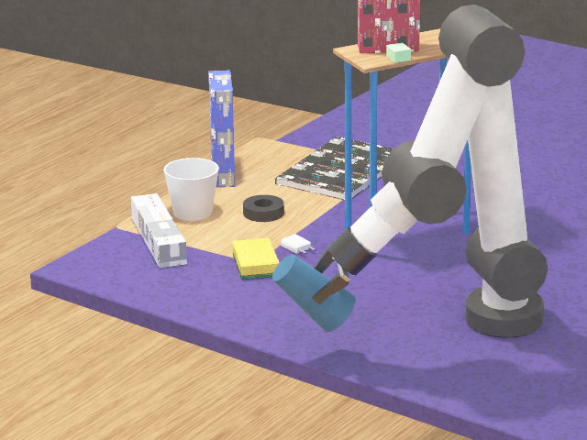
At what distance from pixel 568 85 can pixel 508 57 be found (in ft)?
3.692

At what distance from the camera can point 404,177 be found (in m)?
2.771

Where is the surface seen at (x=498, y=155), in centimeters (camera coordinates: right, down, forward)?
(28.7, -9.0, 283.9)

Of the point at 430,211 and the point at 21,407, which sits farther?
the point at 21,407

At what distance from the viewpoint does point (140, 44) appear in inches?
254.56

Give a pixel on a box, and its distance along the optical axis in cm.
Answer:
(159, 230), 320.2 cm

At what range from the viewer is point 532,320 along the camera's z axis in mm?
2945

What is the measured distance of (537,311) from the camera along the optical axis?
9.684 ft

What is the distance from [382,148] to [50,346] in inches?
61.42

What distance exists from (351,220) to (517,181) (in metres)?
0.448

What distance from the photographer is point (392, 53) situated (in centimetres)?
307.7

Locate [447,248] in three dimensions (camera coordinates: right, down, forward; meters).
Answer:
(0.244, 0.046, 3.221)

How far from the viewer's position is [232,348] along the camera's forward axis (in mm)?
2956

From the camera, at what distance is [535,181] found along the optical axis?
3.455 meters

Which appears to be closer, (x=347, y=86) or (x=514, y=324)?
(x=514, y=324)

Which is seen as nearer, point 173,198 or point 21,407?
point 173,198

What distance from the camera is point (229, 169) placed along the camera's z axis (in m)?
3.436

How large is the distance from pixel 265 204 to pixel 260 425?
49.40 inches

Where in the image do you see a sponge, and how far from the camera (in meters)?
(255,258), 3.138 meters
